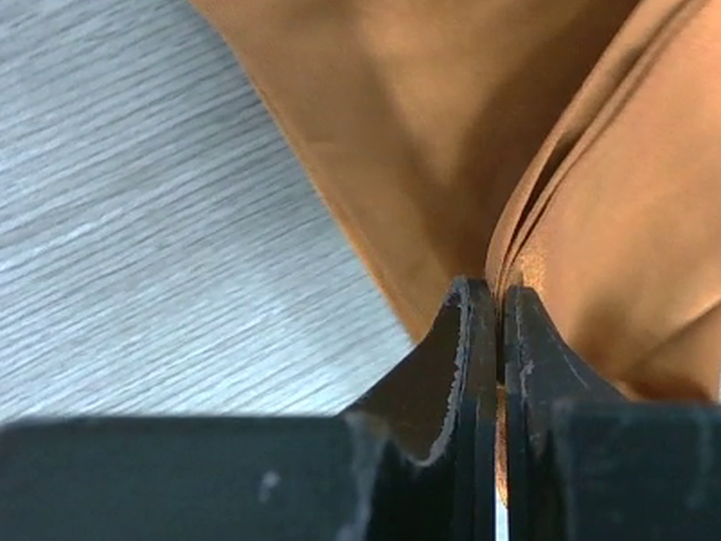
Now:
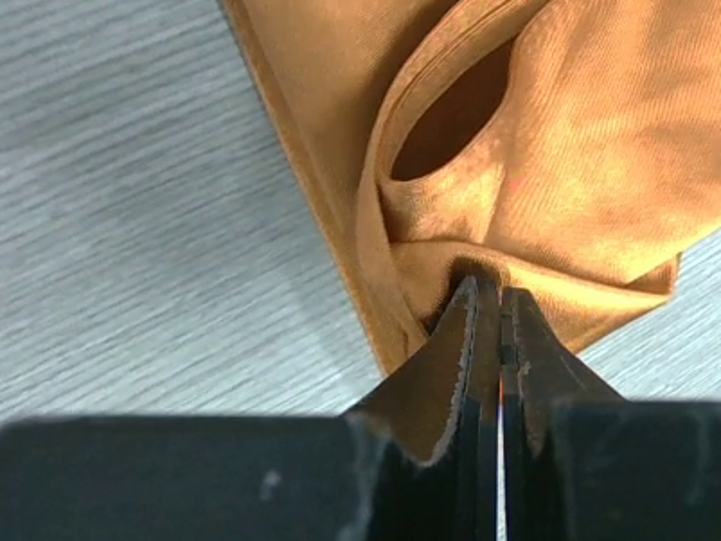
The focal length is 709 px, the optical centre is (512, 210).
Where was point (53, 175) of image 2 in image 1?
[158, 212]
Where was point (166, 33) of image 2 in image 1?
[249, 86]
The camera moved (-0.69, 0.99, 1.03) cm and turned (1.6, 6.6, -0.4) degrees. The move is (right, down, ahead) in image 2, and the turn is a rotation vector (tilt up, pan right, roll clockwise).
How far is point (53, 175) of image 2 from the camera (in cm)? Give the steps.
In image 1: (158, 212)
Lens distortion: small
Without the rotation = (158, 212) rotated by (-1.6, -6.6, 0.4) degrees = (49, 230)
Parallax in y = 230 − 175 = 55 px
Pixels from centre = 230 − 210 = 20 px
Depth = (focal length × move down − pixels from centre × move ahead) ÷ parallax = (709 × 0.99 − 20 × 1.03) ÷ 55 = (701.91 − 20.6) ÷ 55 = 681.31 ÷ 55 = 12.4 cm
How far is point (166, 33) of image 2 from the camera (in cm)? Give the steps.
In image 1: (249, 86)
Lens distortion: small
Without the rotation = (249, 86) rotated by (-1.6, -6.6, 0.4) degrees = (154, 98)
Parallax in y = 98 − 33 = 65 px
Pixels from centre = 98 − 210 = -112 px
Depth = (focal length × move down − pixels from centre × move ahead) ÷ parallax = (709 × 0.99 − (-112) × 1.03) ÷ 65 = (701.91 − (-115.36)) ÷ 65 = 817.27 ÷ 65 = 12.6 cm
